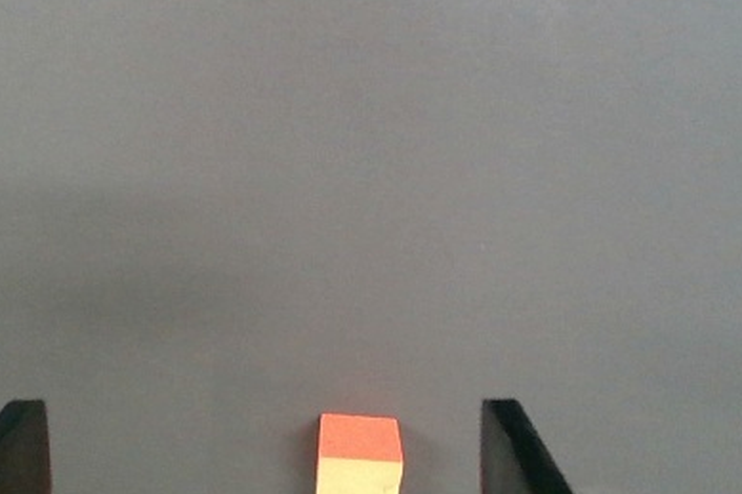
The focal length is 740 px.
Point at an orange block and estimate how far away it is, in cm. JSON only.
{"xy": [359, 475], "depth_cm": 53.4}
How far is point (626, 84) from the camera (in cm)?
53.4
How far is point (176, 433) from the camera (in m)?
0.596
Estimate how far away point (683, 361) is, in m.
0.570
